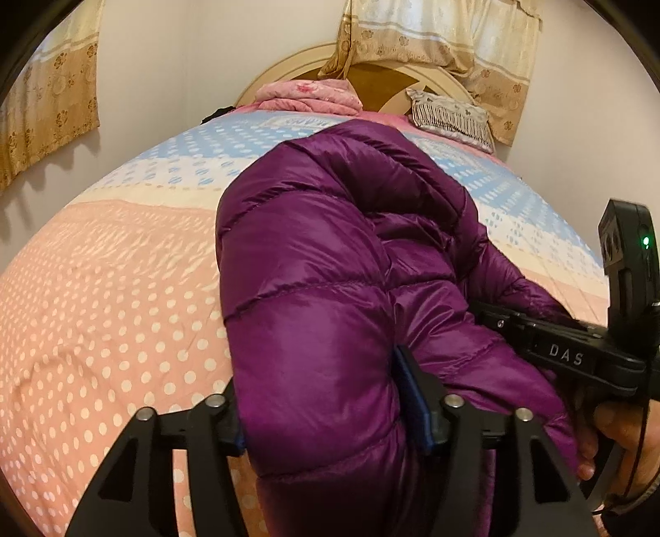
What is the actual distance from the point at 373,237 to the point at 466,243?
83 mm

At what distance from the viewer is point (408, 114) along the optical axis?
1363mm

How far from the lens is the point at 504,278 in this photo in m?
0.151

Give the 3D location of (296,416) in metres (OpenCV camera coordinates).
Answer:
(-0.010, 0.037, 0.066)

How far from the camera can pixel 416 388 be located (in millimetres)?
78

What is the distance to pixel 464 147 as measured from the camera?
42.89 inches

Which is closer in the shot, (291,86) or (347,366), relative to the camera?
(347,366)

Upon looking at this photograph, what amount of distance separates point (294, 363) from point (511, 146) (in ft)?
7.128

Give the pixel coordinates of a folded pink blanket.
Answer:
[307, 97]

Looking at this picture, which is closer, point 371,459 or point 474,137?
point 371,459

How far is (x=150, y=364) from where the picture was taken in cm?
15.1

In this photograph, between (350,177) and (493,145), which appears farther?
(493,145)

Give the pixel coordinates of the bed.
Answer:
(103, 310)

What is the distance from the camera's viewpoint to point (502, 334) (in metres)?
0.128

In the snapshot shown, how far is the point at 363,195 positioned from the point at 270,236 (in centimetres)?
5.8

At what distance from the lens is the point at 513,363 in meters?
0.095

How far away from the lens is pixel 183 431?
0.061m

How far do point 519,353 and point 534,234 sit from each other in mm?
535

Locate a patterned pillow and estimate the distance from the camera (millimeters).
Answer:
[452,116], 1176 millimeters

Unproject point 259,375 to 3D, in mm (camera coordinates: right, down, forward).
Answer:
(-23, 28, 74)
